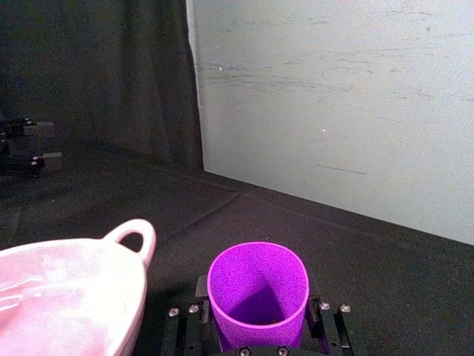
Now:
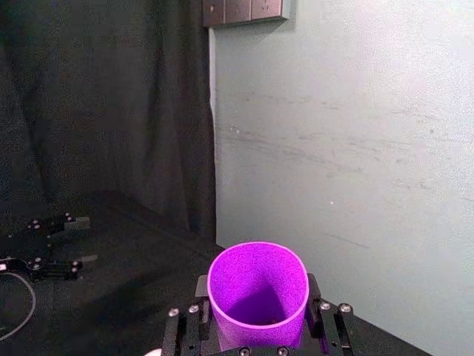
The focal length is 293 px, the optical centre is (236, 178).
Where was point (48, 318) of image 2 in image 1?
[12, 235]
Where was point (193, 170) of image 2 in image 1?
[176, 115]
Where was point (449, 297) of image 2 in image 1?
[450, 212]
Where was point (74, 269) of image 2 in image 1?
[34, 163]
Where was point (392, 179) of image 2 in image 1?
[387, 91]
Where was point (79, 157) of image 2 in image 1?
[49, 102]
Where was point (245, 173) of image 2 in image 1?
[231, 113]
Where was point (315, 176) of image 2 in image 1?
[304, 104]
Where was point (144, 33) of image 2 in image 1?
out of view
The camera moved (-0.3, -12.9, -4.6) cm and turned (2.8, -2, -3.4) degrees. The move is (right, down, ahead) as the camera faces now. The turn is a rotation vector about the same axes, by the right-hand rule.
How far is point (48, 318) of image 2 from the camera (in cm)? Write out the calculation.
In image 1: (12, 235)
Lens distortion: small
Corrected for the turn = (12, 235) rotated by (-2.8, 2, 3.4) degrees = (22, 235)
Disparity in y = 235 - 318 = -83 px
Pixels from centre = 235 - 178 = 57 px
Depth = (focal length · move down - pixels from centre · move ahead) / disparity = (293 · (-12.9) - 57 · (-4.6)) / (-83) = (-3779.7 - (-262.2)) / (-83) = -3517.5 / (-83) = 42.4 cm
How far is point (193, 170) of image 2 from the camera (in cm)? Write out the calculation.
In image 1: (176, 115)
Lens distortion: small
Corrected for the turn = (176, 115) rotated by (-2.8, 2, 3.4) degrees = (190, 127)
Disparity in y = 127 - 170 = -43 px
Pixels from centre = 127 - 178 = -51 px
Depth = (focal length · move down - pixels from centre · move ahead) / disparity = (293 · (-12.9) - (-51) · (-4.6)) / (-43) = (-3779.7 - 234.6) / (-43) = -4014.3 / (-43) = 93.4 cm
